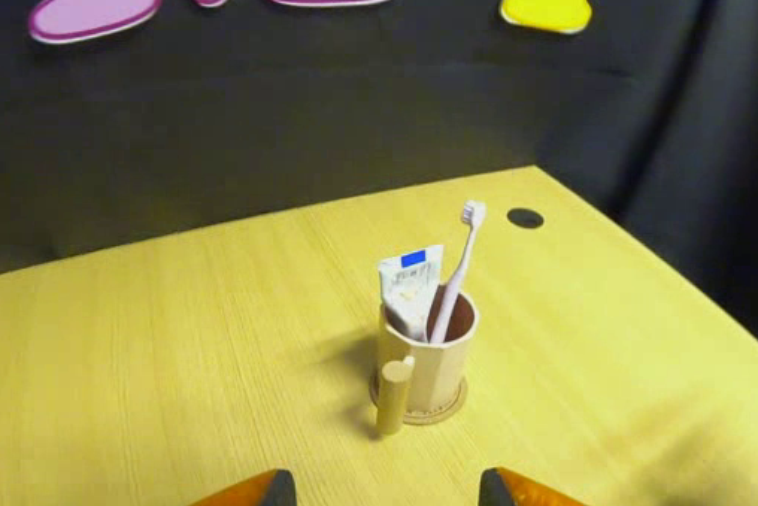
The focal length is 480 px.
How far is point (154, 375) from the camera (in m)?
0.410
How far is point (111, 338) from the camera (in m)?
0.436
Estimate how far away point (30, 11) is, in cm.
26.3
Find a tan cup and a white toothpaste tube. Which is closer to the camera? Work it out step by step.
Tan cup: pixel (434, 396), depth ≈ 39.2 cm
White toothpaste tube: pixel (409, 273), depth ≈ 31.6 cm
Compare the depths: 31.6 < 39.2
Answer: white toothpaste tube
